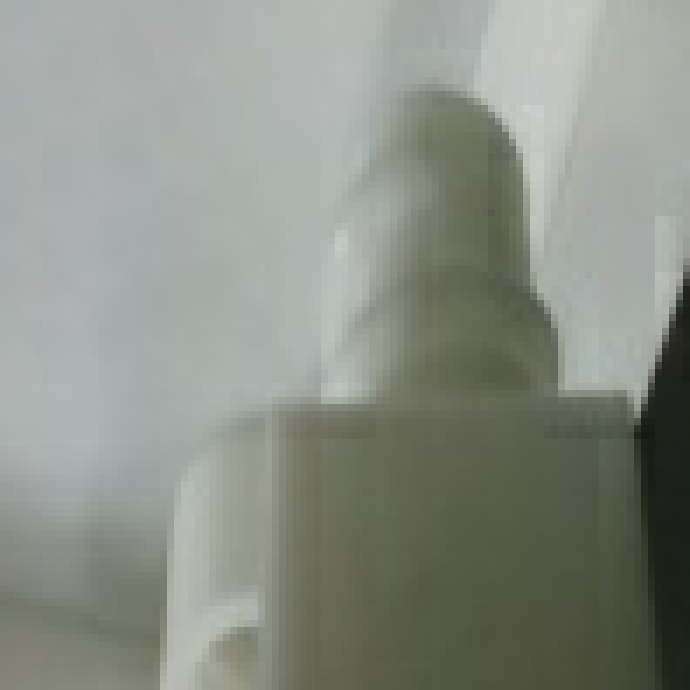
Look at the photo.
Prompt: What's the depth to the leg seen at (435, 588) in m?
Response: The estimated depth of the leg seen at (435, 588) from the camera is 0.079 m.

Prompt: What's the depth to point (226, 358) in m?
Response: The estimated depth of point (226, 358) from the camera is 0.185 m.

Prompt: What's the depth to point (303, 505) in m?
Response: The estimated depth of point (303, 505) from the camera is 0.082 m.

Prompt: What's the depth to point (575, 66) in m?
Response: The estimated depth of point (575, 66) from the camera is 0.140 m.

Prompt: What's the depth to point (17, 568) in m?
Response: The estimated depth of point (17, 568) from the camera is 0.198 m.

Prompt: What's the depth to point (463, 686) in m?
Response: The estimated depth of point (463, 686) from the camera is 0.076 m.

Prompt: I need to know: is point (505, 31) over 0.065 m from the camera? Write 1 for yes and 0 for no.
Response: 1

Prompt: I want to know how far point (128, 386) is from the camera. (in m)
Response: The camera is separated from point (128, 386) by 0.186 m.

